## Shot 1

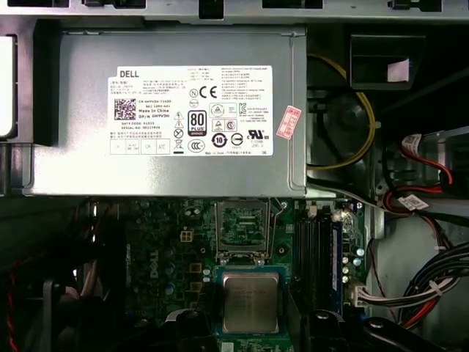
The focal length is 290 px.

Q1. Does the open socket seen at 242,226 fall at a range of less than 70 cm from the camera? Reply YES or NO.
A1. YES

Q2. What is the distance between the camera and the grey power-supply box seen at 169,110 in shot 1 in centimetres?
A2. 13.6

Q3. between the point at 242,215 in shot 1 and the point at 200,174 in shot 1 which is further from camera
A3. point at 242,215 in shot 1

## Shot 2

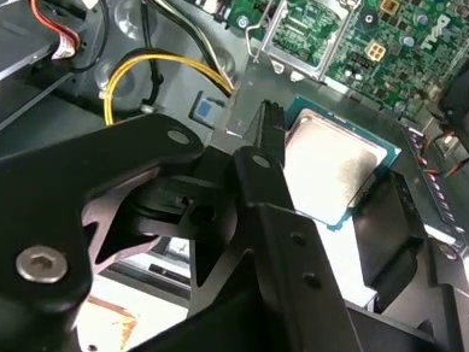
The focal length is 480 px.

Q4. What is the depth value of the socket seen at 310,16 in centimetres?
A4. 33.0

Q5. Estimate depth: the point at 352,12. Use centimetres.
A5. 31.9

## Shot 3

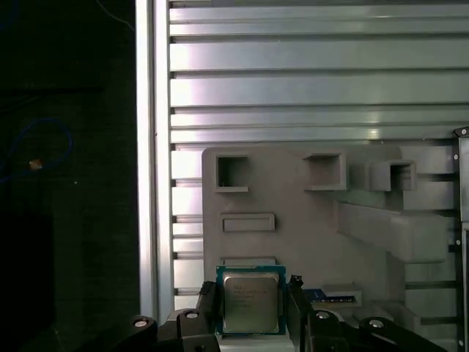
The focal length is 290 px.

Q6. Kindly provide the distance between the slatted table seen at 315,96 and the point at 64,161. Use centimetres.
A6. 116.6

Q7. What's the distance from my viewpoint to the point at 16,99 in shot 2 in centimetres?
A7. 29.1

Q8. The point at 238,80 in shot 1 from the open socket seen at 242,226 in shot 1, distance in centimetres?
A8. 16.8

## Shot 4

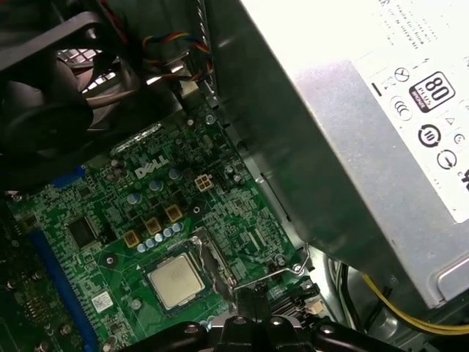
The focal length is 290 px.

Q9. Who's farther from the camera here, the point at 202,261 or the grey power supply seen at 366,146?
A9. point at 202,261

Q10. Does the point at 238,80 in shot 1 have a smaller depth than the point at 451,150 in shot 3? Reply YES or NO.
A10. YES

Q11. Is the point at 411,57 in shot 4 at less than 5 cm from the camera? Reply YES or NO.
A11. NO

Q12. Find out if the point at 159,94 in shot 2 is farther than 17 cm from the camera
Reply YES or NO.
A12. YES

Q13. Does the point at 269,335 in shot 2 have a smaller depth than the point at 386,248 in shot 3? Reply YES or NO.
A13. YES

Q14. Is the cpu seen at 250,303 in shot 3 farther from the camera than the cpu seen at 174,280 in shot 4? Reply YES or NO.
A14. NO

